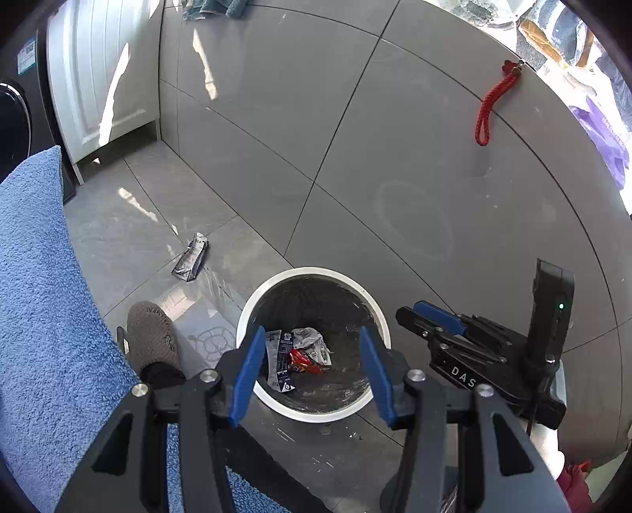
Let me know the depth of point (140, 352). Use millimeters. Around 388 mm.
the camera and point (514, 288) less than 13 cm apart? No
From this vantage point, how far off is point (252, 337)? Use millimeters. Roughly 110 mm.
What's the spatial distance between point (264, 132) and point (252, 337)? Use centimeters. ~46.5 cm
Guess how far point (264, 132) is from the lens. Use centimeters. It's 44.5 cm away.
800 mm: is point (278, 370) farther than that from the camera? No
